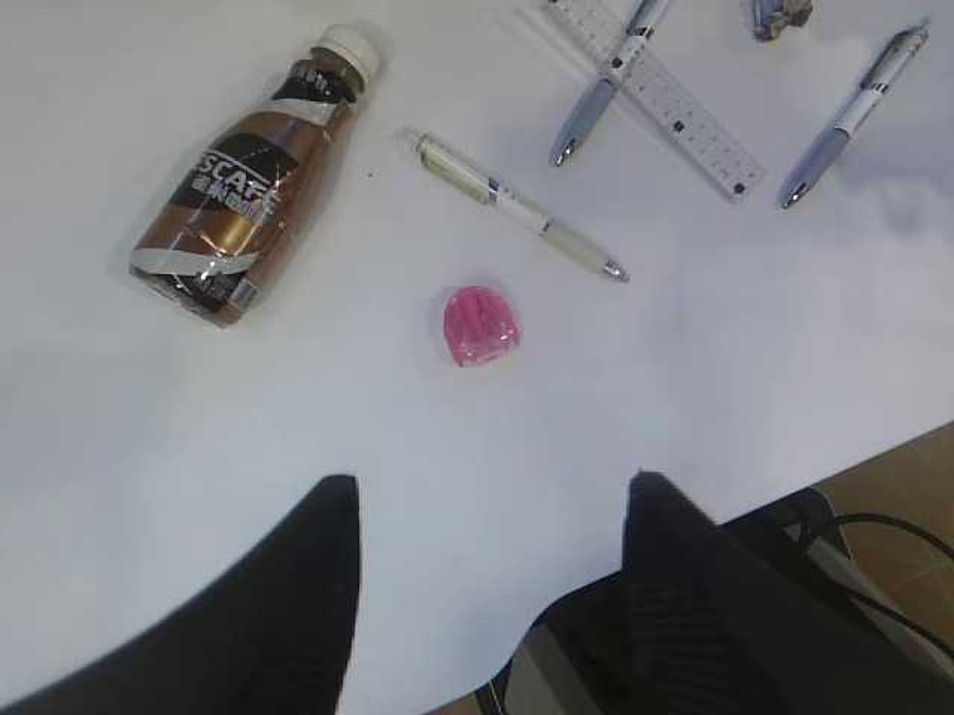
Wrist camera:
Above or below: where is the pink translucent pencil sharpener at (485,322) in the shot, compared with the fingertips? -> above
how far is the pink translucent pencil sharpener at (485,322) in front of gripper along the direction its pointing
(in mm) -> approximately 263 mm
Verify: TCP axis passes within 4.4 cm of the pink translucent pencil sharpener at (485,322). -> no
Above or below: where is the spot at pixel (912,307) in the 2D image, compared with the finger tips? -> above
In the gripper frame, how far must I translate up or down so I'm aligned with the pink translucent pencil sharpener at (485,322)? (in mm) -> 61 mm down
